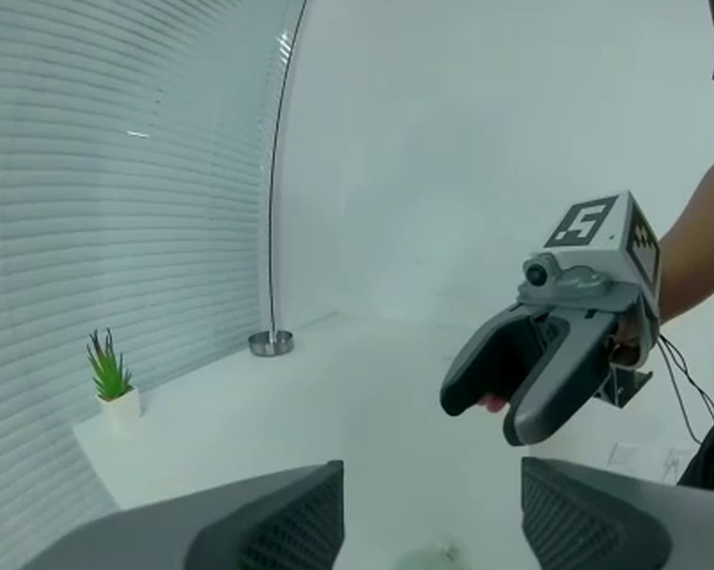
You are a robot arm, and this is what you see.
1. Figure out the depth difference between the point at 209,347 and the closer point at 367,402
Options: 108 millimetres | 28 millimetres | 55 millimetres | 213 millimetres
213 millimetres
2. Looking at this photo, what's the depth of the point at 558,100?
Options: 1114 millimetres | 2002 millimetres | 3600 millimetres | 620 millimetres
620 millimetres
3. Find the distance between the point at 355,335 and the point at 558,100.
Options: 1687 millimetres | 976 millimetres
976 millimetres
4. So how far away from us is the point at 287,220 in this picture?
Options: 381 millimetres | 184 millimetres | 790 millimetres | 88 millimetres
790 millimetres
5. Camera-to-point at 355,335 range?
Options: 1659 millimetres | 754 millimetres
754 millimetres
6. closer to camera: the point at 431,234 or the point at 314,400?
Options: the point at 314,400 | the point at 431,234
the point at 314,400
